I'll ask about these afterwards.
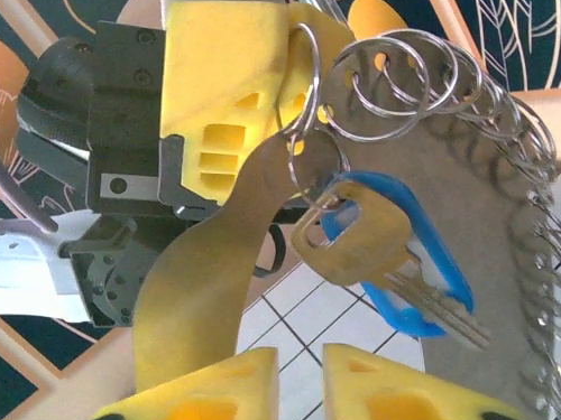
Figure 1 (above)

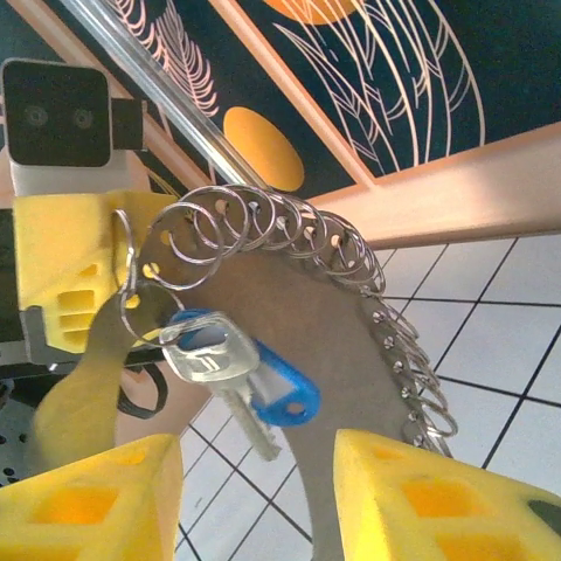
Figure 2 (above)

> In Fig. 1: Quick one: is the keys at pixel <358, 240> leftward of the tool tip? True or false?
false
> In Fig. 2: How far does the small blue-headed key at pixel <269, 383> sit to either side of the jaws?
Around 4 mm to the right.
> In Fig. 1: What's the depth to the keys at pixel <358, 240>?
96 mm, roughly.
